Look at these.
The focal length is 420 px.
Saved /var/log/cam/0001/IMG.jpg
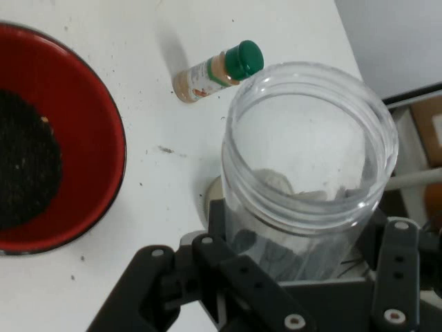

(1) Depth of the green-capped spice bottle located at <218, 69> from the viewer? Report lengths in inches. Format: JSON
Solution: {"result_in": 16.5}
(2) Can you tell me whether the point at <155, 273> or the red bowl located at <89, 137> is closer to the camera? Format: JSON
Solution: {"result": "point at <155, 273>"}
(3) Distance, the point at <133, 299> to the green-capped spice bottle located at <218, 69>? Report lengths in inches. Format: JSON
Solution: {"result_in": 13.2}
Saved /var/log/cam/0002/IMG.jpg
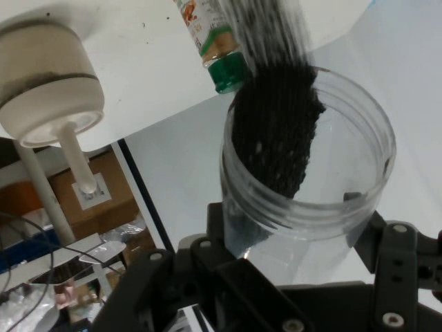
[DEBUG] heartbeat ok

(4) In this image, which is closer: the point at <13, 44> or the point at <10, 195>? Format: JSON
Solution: {"result": "point at <13, 44>"}
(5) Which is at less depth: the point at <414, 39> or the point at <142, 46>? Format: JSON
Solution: {"result": "point at <142, 46>"}
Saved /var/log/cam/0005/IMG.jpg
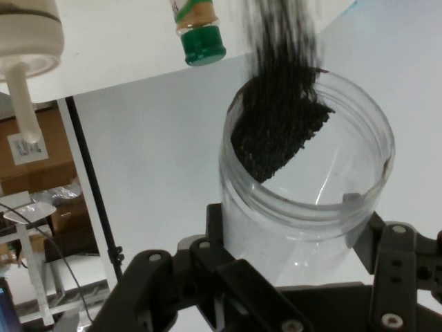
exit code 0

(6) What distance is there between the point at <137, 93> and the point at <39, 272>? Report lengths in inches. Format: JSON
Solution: {"result_in": 53.7}
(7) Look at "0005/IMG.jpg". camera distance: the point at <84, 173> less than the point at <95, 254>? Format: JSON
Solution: {"result": true}
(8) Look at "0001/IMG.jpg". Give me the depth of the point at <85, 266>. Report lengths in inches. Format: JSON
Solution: {"result_in": 13.8}
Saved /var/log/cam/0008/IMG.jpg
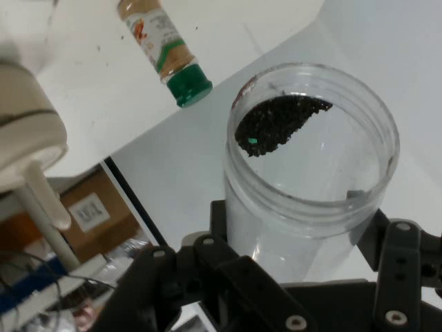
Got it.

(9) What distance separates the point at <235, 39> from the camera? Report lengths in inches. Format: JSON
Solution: {"result_in": 25.3}
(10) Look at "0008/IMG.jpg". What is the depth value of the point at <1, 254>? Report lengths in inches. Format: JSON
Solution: {"result_in": 47.7}
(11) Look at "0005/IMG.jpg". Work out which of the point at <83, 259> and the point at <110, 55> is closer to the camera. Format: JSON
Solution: {"result": "point at <110, 55>"}
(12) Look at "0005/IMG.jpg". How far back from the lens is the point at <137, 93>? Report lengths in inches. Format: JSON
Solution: {"result_in": 42.3}
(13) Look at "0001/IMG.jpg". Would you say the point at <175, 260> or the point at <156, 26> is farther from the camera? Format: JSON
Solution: {"result": "point at <156, 26>"}
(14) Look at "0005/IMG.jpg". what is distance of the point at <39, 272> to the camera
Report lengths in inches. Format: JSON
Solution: {"result_in": 80.3}
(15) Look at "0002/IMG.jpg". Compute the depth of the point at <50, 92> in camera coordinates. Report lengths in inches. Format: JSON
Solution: {"result_in": 12.0}
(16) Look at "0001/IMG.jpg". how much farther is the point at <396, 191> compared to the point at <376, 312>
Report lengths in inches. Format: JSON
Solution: {"result_in": 47.5}
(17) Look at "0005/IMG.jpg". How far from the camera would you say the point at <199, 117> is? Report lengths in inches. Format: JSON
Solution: {"result_in": 41.9}
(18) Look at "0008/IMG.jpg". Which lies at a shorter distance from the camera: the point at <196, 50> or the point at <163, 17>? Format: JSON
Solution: {"result": "point at <163, 17>"}
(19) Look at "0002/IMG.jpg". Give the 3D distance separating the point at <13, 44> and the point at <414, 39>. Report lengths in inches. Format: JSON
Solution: {"result_in": 33.9}
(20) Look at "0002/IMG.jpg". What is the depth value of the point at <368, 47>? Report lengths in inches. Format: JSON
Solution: {"result_in": 37.6}
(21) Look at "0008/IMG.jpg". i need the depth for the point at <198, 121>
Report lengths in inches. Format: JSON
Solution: {"result_in": 42.8}
